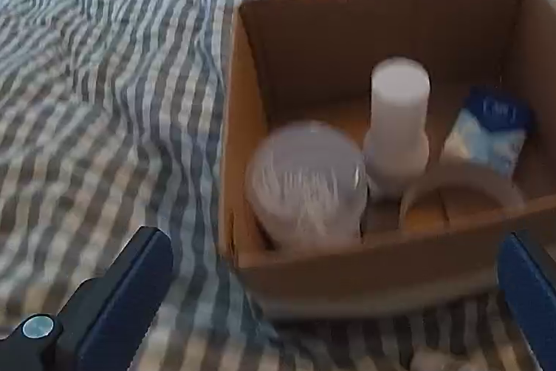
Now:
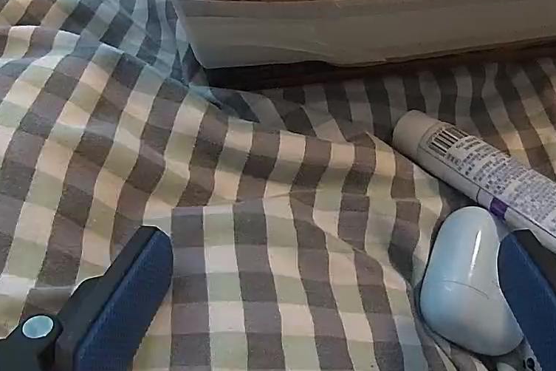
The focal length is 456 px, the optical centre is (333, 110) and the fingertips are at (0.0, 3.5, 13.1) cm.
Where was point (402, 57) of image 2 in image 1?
[421, 307]
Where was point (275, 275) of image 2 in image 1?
out of view
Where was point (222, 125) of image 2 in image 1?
out of view
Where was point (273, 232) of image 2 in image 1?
out of view
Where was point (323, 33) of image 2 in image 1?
[362, 305]
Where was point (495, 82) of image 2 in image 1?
[496, 301]
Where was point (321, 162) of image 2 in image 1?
out of view
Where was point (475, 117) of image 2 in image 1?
[479, 334]
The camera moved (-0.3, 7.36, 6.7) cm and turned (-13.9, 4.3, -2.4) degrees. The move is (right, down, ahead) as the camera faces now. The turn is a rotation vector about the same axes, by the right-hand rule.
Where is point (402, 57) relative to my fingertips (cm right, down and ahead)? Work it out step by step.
Same point in image 1: (421, 307)
Lens distortion: too large to triangulate
Depth ≈ 19.4 cm
Right of the camera = (x - centre x) · depth / focal length = (402 - 333) · 19.4 / 456 = 2.9 cm
Down from the camera = (y - centre y) · depth / focal length = (57 - 110) · 19.4 / 456 = -2.3 cm
From the fingertips = (right, down, depth) - fingertips = (2.9, -2.3, 19.4) - (0.0, 3.5, 13.1) = (2.9, -5.8, 6.3) cm
Between the fingers? no
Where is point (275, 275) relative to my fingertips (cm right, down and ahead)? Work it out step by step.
Same point in image 1: out of view, so can't triangulate
Depth ≈ 12.0 cm
Right of the camera ≈ -1.6 cm
Down from the camera ≈ 4.6 cm
From the fingertips = (right, down, depth) - fingertips = (-1.6, 4.6, 12.0) - (0.0, 3.5, 13.1) = (-1.6, 1.1, -1.1) cm
Between the fingers? yes
